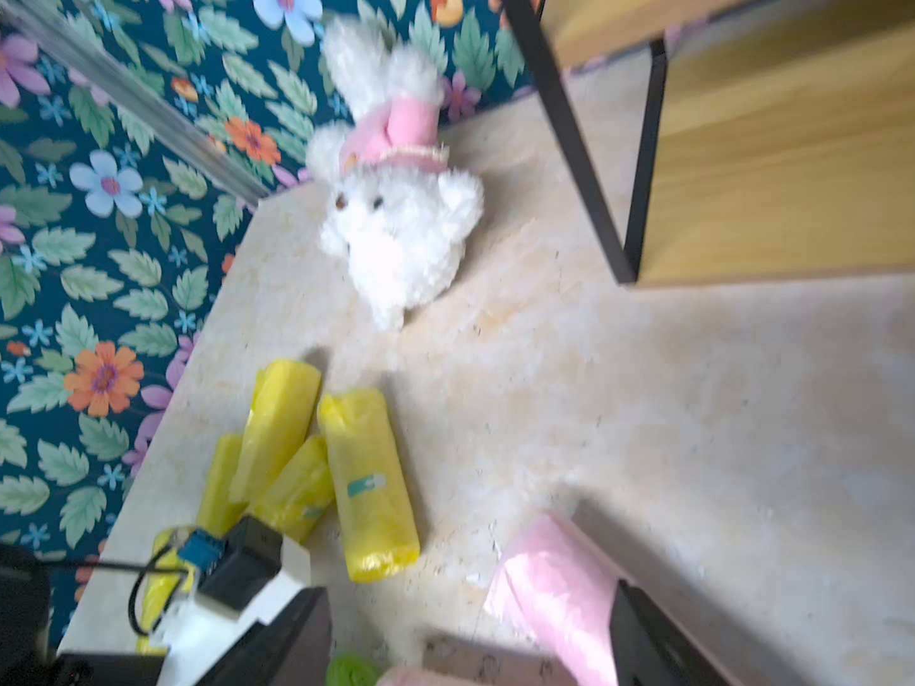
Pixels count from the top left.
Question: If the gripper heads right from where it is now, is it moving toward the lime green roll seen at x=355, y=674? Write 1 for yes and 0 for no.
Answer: 0

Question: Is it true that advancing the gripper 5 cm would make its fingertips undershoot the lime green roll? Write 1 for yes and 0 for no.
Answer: 1

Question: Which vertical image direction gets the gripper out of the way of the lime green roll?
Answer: up

